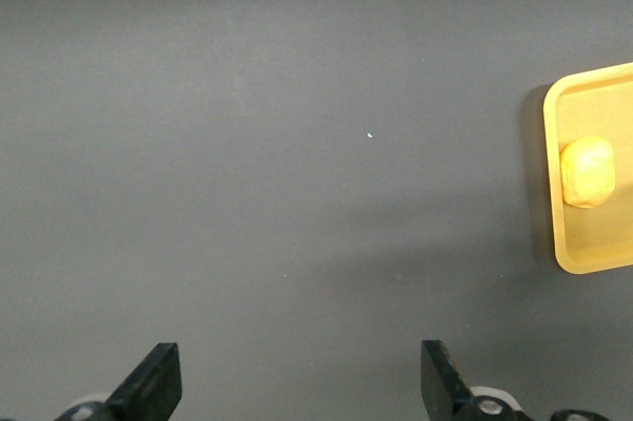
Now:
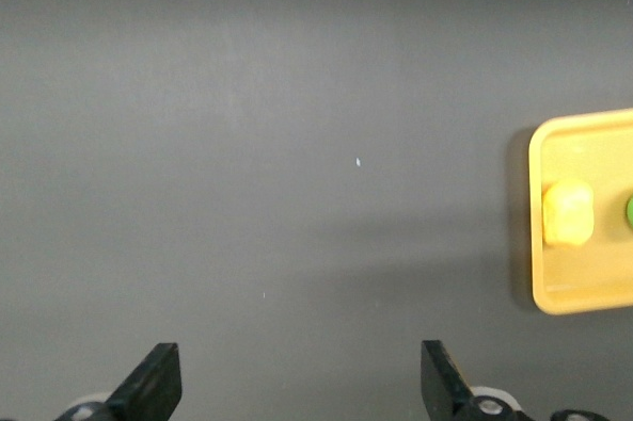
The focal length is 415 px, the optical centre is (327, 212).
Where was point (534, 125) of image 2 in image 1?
[548, 83]
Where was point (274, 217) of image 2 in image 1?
[290, 197]
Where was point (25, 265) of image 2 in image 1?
[50, 262]
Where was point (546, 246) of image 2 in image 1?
[566, 206]
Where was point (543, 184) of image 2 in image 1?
[560, 143]
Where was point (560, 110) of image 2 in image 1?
[574, 65]
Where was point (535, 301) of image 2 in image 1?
[558, 261]
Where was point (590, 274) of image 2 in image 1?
[614, 231]
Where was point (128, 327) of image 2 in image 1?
[155, 316]
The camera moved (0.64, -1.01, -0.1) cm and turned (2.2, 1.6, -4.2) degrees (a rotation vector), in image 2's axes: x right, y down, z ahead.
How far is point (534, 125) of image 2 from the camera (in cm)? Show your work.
In image 1: (548, 83)
Lens distortion: small
Corrected for the turn = (548, 83) rotated by (-2.2, -1.6, 4.2) degrees = (539, 118)
Parallax in y = 118 - 125 = -7 px, too small to triangulate
Depth by eye ≈ 54.1 cm
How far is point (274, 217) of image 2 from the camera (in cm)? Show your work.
In image 1: (290, 197)
Lens distortion: small
Corrected for the turn = (290, 197) rotated by (-2.2, -1.6, 4.2) degrees = (279, 210)
Parallax in y = 210 - 217 = -7 px, too small to triangulate
Depth by eye ≈ 55.6 cm
